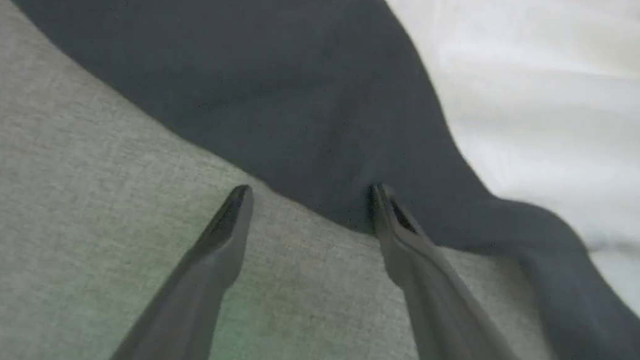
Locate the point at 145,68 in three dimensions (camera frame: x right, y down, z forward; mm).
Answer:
(-65, -41, 107)

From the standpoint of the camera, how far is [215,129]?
11.0 cm

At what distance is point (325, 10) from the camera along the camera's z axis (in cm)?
11.6

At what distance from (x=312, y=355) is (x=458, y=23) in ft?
0.45

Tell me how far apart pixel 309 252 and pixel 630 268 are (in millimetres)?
127

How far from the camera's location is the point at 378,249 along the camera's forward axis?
114mm

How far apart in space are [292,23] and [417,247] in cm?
9.1

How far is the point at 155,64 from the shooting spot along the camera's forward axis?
10.7cm

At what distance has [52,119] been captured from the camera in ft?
0.34

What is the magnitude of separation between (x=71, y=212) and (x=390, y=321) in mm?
120

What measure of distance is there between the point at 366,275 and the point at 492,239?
5.0cm

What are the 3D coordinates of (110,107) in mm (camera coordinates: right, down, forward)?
(-79, -27, 107)

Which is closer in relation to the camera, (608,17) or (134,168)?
(134,168)

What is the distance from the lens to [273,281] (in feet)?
0.35

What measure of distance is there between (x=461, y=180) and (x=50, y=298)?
15.4 centimetres

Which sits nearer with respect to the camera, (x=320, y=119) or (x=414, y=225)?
(x=414, y=225)

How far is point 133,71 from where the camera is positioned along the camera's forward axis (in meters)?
0.11

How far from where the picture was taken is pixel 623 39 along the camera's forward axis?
133 mm

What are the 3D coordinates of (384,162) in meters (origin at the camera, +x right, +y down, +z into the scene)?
(0.024, -0.007, 0.115)

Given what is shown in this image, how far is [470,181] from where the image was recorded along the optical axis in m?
0.12

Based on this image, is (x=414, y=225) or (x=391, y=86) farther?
(x=391, y=86)
